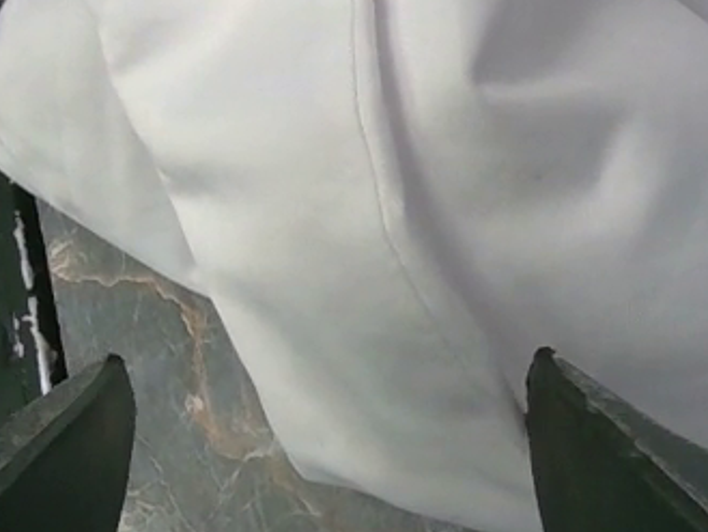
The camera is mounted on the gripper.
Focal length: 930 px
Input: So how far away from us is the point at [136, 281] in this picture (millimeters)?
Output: Its depth is about 288 mm.
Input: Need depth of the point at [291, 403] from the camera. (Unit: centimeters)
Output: I'd say 20.3 cm.
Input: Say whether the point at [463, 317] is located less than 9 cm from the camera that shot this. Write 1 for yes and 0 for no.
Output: 0
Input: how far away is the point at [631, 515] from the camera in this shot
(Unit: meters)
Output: Depth: 0.097 m.
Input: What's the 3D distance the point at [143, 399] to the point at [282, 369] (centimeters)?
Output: Close to 9.2 cm.
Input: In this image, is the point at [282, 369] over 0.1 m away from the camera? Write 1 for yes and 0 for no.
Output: 1
